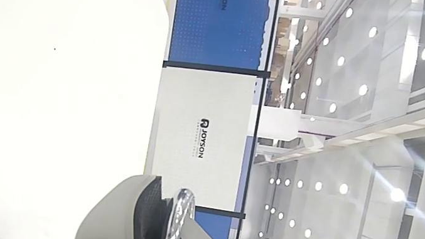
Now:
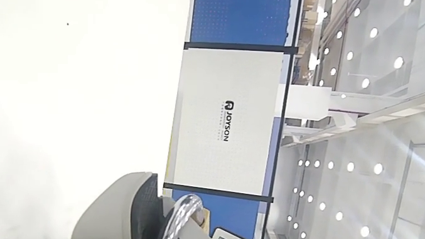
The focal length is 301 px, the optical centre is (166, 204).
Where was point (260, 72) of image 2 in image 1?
[235, 93]
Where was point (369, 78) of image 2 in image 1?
[336, 103]
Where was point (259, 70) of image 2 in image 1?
[234, 91]
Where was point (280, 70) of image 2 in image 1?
[253, 92]
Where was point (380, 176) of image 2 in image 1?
[345, 196]
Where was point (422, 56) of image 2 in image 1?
[385, 84]
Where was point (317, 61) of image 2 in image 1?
[289, 85]
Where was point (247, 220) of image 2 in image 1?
[220, 235]
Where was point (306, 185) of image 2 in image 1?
[277, 203]
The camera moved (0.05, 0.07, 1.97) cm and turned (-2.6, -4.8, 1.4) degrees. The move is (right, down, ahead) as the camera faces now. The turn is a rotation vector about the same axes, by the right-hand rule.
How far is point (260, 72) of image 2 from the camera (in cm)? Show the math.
Match in image 1: (235, 93)
Lens distortion: small
Without the rotation = (235, 93) rotated by (2.6, 4.8, -1.4) degrees = (261, 72)
Disparity in x = 261 - 260 = 1 px, too small to triangulate
Depth by eye ≈ 268.6 cm
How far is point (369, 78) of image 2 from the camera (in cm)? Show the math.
Match in image 1: (336, 103)
Lens distortion: too large to triangulate
Depth by eye ≈ 475.9 cm
